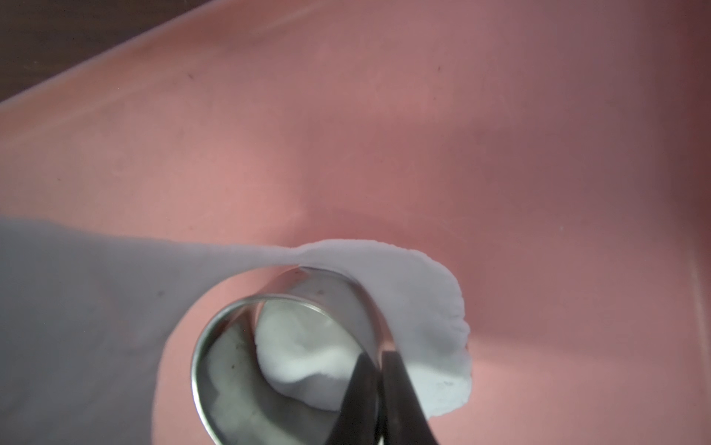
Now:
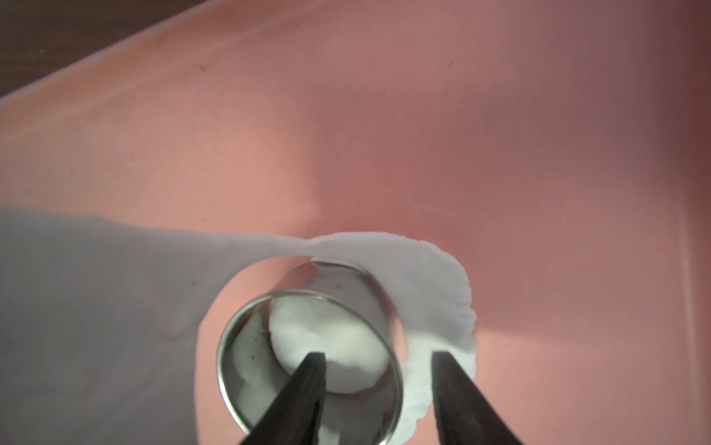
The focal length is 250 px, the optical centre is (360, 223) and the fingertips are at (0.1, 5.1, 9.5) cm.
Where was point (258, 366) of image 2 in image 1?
[238, 376]
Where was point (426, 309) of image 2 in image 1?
[416, 321]
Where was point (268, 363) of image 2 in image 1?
[250, 373]
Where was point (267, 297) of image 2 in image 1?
[245, 301]
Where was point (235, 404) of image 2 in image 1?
[209, 417]
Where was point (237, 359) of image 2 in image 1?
[214, 369]
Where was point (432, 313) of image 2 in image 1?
[423, 325]
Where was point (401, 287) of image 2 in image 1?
[390, 297]
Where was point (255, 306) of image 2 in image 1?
[234, 311]
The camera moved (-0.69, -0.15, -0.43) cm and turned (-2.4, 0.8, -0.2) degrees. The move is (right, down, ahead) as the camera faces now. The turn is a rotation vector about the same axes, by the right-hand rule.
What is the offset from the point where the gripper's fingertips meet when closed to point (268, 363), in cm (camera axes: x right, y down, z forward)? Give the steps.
Match in image 1: (250, 373)
Lens distortion: small
With the camera's turn undone = (250, 373) rotated by (2.4, -0.8, 0.2) degrees = (248, 360)
Parallax in x = 248 − 268 = -20 px
Pixels from centre = 248 − 360 = -112 px
Depth = (focal length × move right − pixels from centre × move ahead) ÷ parallax = (250 × (-0.69) − (-112) × (-0.43)) ÷ (-20) = (-172.5 − 48.16) ÷ (-20) = -220.66 ÷ (-20) = 11.0 cm
Right of the camera ≈ -4.1 cm
Down from the camera ≈ 5.7 cm
From the fingertips = (right, down, depth) − fingertips = (-4.1, 5.7, 11.0) − (0.1, 5.1, 9.5) = (-4.2, 0.6, 1.5) cm
Between the fingers? maybe
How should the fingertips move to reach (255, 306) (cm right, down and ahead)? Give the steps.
Match in image 1: (234, 311)
Lens distortion: small
With the camera's turn undone = (234, 311) rotated by (2.4, -0.8, 0.2) degrees = (231, 300)
Parallax in x = 231 − 255 = -24 px
Pixels from centre = 231 − 360 = -129 px
Depth = (focal length × move right − pixels from centre × move ahead) ÷ parallax = (250 × (-0.69) − (-129) × (-0.43)) ÷ (-24) = (-172.5 − 55.47) ÷ (-24) = -227.97 ÷ (-24) = 9.5 cm
Right of the camera ≈ -4.0 cm
Down from the camera ≈ 2.9 cm
From the fingertips = (right, down, depth) − fingertips = (-4.0, 2.9, 9.5) − (0.1, 5.1, 9.5) = (-4.1, -2.2, 0.0) cm
Between the fingers? no
